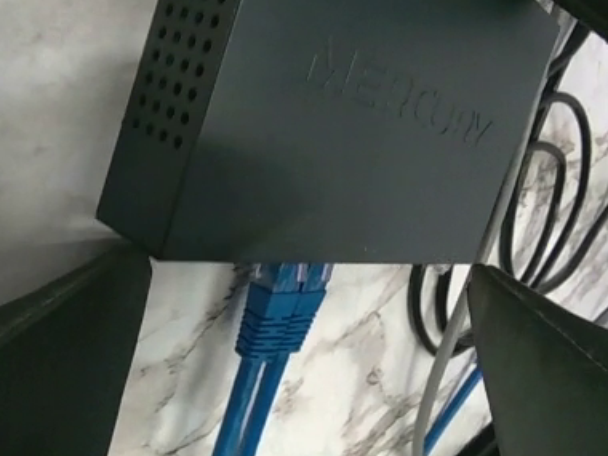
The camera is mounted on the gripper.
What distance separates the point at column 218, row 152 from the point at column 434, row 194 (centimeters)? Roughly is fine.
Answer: About 10 cm, straight-line.
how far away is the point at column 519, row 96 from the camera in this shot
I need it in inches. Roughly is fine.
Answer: 9 in or so.
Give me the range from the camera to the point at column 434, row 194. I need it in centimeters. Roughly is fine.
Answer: Somewhere near 21 cm.
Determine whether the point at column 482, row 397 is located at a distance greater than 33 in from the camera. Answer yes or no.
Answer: no
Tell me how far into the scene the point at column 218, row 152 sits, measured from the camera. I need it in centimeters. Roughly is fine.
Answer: Its depth is about 13 cm.
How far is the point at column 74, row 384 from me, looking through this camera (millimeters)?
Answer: 109 mm from the camera.
